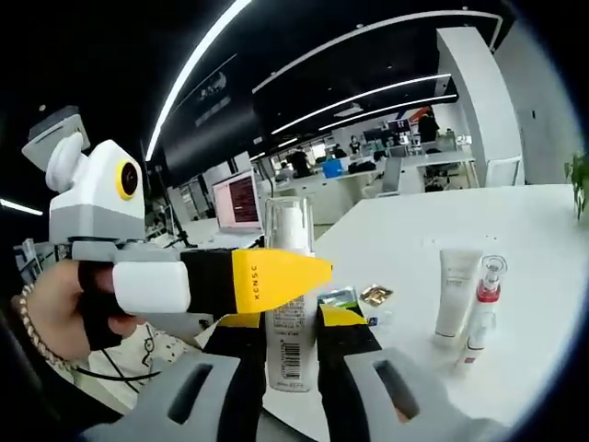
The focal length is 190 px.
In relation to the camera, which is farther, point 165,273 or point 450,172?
point 450,172

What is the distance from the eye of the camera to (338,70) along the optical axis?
276.5 centimetres

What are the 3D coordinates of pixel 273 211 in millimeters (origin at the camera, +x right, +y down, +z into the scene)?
(-10, -6, 104)

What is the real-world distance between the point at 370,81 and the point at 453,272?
4.689 metres

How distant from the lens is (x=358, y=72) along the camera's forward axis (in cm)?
285.6

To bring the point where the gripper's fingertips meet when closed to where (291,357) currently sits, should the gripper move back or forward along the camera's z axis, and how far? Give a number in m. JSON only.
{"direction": "back", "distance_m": 0.038}

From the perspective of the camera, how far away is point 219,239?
0.814m

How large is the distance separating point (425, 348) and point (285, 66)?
339.1 cm

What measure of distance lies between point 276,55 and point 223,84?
96.71 inches

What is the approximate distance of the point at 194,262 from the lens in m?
0.067

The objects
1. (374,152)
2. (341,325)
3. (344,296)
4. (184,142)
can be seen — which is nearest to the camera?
(341,325)

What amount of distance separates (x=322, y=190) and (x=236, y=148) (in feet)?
7.946

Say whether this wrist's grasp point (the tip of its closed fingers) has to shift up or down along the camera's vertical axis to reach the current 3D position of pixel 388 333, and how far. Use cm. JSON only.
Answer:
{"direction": "down", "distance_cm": 15.7}

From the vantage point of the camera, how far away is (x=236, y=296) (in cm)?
6.8

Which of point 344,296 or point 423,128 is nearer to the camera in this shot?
point 344,296

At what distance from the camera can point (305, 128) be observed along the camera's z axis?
5112 mm

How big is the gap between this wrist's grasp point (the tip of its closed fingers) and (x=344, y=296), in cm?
36.6

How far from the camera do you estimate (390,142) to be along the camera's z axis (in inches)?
174.27

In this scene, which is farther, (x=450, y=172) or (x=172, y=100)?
(x=450, y=172)

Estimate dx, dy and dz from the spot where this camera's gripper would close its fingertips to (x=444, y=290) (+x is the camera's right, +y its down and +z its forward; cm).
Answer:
(19.5, 3.8, 6.5)

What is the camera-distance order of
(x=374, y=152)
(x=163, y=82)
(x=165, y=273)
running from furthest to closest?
(x=374, y=152), (x=163, y=82), (x=165, y=273)

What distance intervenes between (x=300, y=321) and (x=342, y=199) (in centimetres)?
286.4

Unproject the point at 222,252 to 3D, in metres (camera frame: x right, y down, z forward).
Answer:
(-0.026, 0.012, 0.070)

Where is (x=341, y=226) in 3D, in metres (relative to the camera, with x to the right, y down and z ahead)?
(0.236, 0.023, 0.900)

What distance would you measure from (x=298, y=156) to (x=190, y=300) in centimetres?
483.8

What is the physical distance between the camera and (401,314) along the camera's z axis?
322 millimetres

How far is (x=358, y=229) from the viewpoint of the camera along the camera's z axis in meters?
0.809
